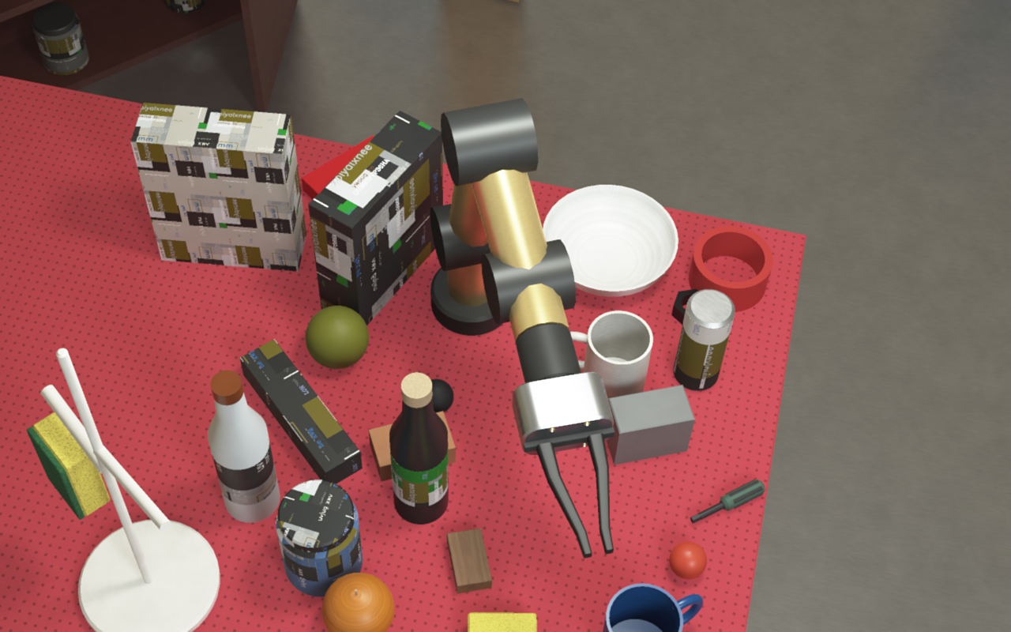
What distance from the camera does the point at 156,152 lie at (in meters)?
1.659

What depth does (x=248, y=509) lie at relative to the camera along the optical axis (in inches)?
62.76

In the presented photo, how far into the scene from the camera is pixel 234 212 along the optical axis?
1.734m

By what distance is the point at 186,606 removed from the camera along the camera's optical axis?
1544mm

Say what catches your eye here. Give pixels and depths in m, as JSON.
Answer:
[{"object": "box", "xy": [377, 217], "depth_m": 1.652}, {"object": "bottle", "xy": [419, 454], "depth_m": 1.506}]

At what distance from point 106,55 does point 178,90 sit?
0.160m

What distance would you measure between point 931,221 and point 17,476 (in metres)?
1.706

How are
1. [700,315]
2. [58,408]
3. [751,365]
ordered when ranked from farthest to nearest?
[751,365]
[700,315]
[58,408]

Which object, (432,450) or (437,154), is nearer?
(432,450)

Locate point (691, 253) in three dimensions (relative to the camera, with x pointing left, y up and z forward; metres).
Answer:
(-0.230, 0.077, 1.849)

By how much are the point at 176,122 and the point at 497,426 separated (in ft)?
1.622

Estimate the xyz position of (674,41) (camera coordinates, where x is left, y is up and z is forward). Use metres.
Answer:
(-0.333, 0.539, 2.940)

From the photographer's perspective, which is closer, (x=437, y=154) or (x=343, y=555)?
(x=343, y=555)

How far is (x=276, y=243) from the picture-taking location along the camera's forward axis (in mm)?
1775

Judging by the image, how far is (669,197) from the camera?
2707 millimetres

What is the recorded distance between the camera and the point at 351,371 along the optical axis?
68.30 inches

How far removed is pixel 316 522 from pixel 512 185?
38.8cm

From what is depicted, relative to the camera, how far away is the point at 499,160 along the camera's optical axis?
1.453 metres
